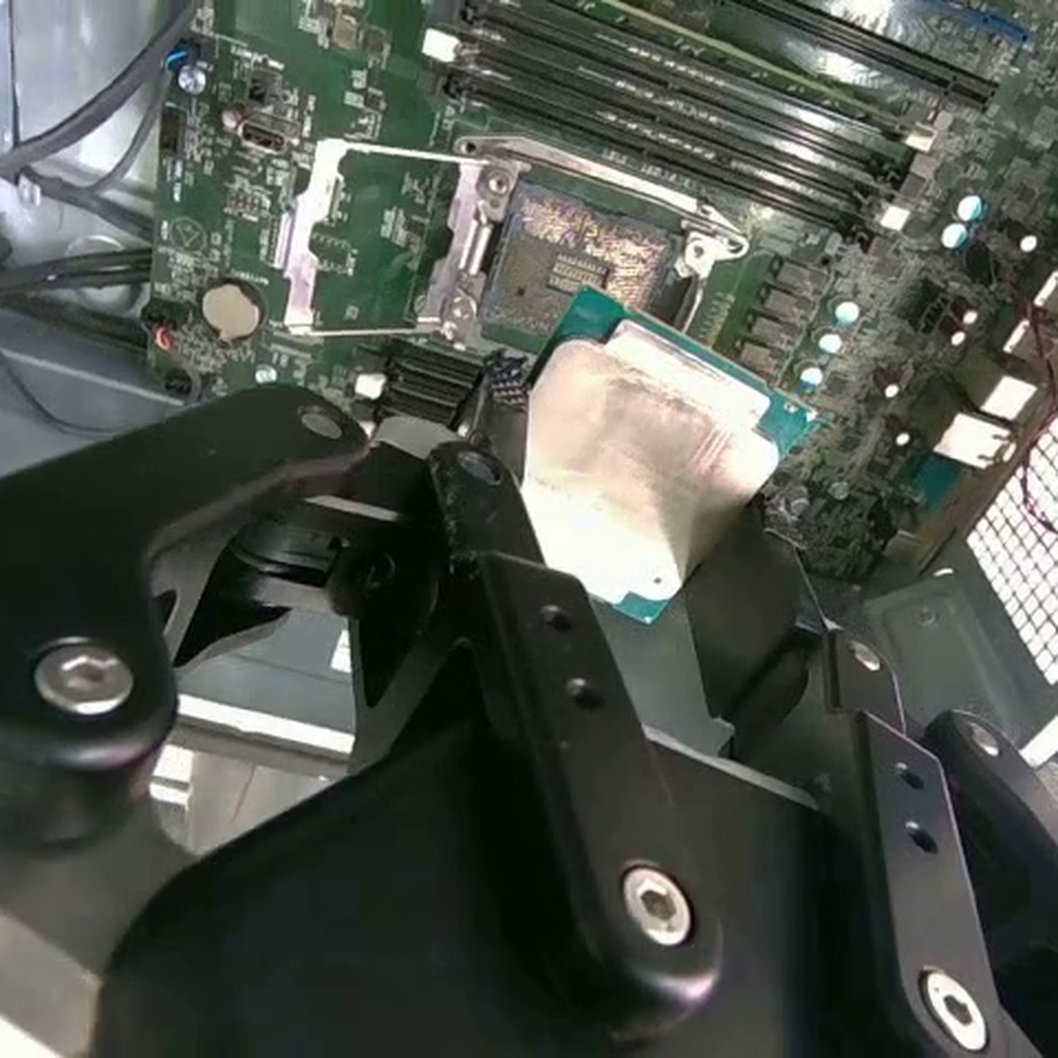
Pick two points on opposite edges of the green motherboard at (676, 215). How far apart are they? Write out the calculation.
Physical span ≈ 29.4 cm
Edges: (189, 72), (1056, 328)
Span in pixels = √((1056 − 189)² + (328 − 72)²) = 904 px
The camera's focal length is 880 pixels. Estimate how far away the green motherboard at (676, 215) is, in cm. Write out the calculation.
Depth = focal length × physical span / span in pixels = 880 × 29.4 / 904 = 28.6 cm
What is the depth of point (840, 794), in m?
0.09
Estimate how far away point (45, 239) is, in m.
0.32
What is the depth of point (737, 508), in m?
0.15
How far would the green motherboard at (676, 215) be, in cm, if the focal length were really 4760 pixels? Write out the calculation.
Depth = focal length × physical span / span in pixels = 4760 × 29.4 / 904 = 154.8 cm
